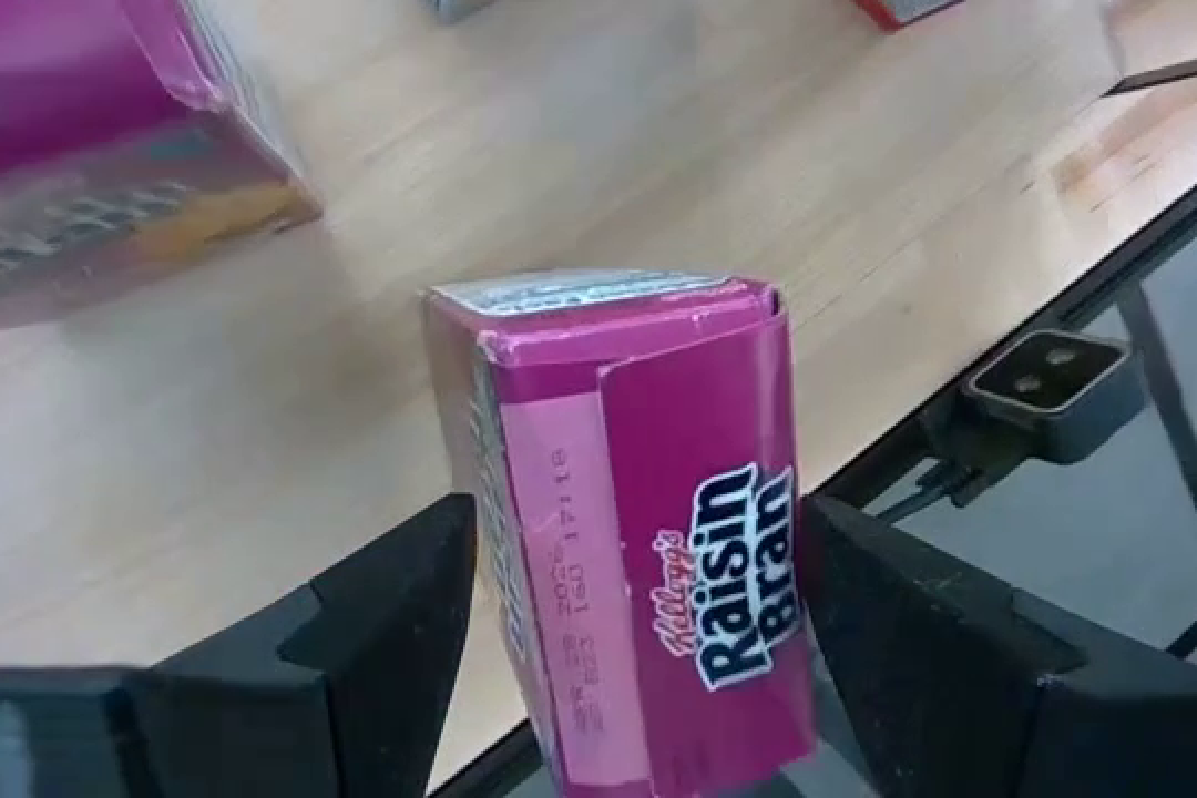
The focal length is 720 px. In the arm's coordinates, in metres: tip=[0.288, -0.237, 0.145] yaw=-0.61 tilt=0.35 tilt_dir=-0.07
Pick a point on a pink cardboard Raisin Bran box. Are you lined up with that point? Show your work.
Pink cardboard Raisin Bran box: at (80, 156)
Where the gripper would land: (647, 530)
Gap right in the image ≈ -0.068 m
Gap up in the image ≈ 0.050 m
Image right, in the arm's axes = (cos(yaw), sin(yaw)) = (cos(-0.61), sin(-0.61)) = (0.820, -0.573)
Image up, in the arm's axes = (-sin(yaw), cos(yaw)) = (0.573, 0.820)
Move = gap right · image right + gap up · image up = -0.068 · (0.820, -0.573) + 0.050 · (0.573, 0.820) = (-0.027, 0.080) m
Target = tip + move = (0.288, -0.237) + (-0.027, 0.080) = (0.261, -0.157) m
Length of the move = √((-0.027)² + 0.080²) = 0.084 m
Lined up (within 0.02 m)? 0.084 ≥ 0.02, so no
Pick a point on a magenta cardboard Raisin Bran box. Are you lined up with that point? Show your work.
Magenta cardboard Raisin Bran box: at (612, 380)
Where the gripper would land: (647, 530)
Gap right in the image ≈ -0.011 m
Gap up in the image ≈ 0.025 m
Image right, in the arm's axes = (cos(yaw), sin(yaw)) = (cos(-0.61), sin(-0.61)) = (0.820, -0.573)
Image up, in the arm's axes = (-sin(yaw), cos(yaw)) = (0.573, 0.820)
Move = gap right · image right + gap up · image up = -0.011 · (0.820, -0.573) + 0.025 · (0.573, 0.820) = (0.005, 0.027) m
Target = tip + move = (0.288, -0.237) + (0.005, 0.027) = (0.293, -0.210) m
Length of the move = √(0.005² + 0.027²) = 0.027 m
Lined up (within 0.02 m)? 0.027 ≥ 0.02, so no
